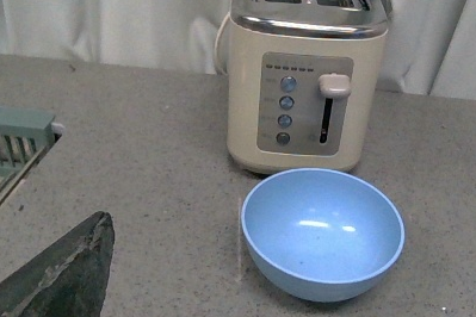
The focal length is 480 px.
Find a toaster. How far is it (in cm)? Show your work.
Position in the image: (308, 22)
Opposite edges: (228, 66), (379, 67)
Apparent span = √((379 - 228)² + (67 - 66)²) = 151 px
True span ≈ 14.5 cm
Depth = focal length × true span / apparent span = 480 × 14.5 / 151 = 46.1 cm
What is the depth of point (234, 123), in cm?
49.6
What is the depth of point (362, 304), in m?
0.39
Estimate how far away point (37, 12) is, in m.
0.72
